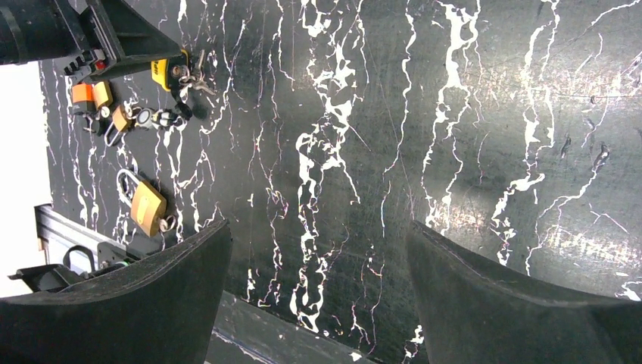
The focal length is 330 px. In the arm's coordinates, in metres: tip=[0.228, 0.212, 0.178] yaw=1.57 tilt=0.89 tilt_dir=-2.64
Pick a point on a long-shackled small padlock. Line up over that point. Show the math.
Long-shackled small padlock: pixel (148, 202)
Going straight down, the gripper lands at: (406, 184)
Gap right in the image ≈ -0.352 m
Gap up in the image ≈ -0.043 m
Image right, in the arm's axes = (cos(yaw), sin(yaw)) = (cos(1.57), sin(1.57)) = (0.001, 1.000)
Image up, in the arm's axes = (-sin(yaw), cos(yaw)) = (-1.000, 0.001)
Move = gap right × image right + gap up × image up = -0.352 × (0.001, 1.000) + (-0.043) × (-1.000, 0.001) = (0.043, -0.352) m
Target = tip + move = (0.228, 0.212) + (0.043, -0.352) = (0.271, -0.140) m
Length of the move = √(0.043² + (-0.352)²) = 0.355 m
Lined up before moving (within 0.02 m)? 0.355 ≥ 0.02, so no
